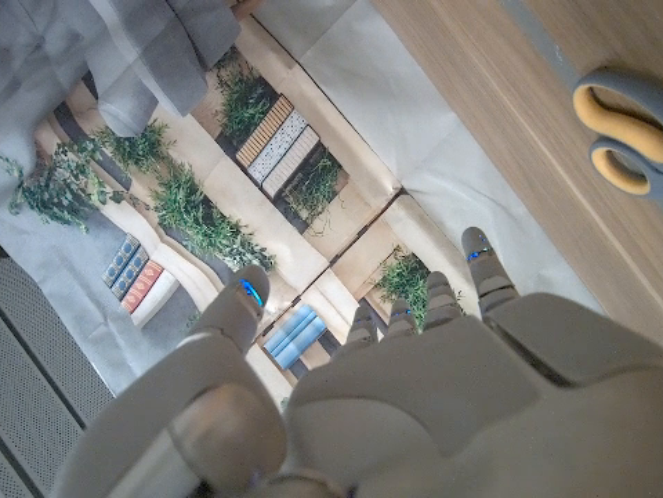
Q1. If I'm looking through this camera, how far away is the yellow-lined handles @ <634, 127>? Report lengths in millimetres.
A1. 177 mm.

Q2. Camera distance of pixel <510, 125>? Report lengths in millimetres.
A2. 334 mm.

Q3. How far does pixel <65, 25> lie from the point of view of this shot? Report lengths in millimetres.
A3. 609 mm.

